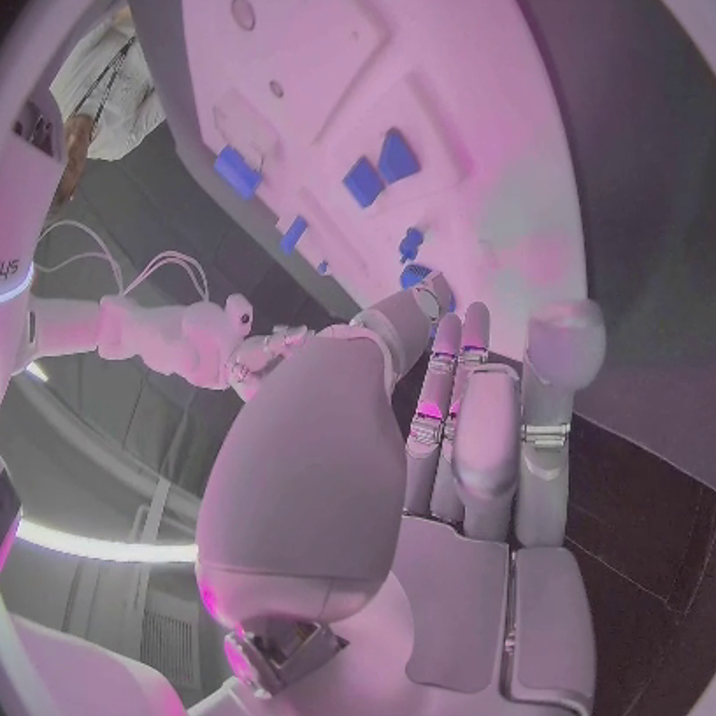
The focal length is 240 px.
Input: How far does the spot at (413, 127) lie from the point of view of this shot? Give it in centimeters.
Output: It's about 9.8 cm away.
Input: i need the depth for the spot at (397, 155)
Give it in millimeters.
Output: Roughly 108 mm.
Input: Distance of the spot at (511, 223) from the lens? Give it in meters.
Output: Depth: 0.105 m.
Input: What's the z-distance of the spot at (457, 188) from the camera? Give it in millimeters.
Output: About 115 mm from the camera.
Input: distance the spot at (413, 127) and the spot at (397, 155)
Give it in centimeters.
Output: Close to 1.5 cm.
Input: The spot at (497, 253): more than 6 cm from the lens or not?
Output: yep
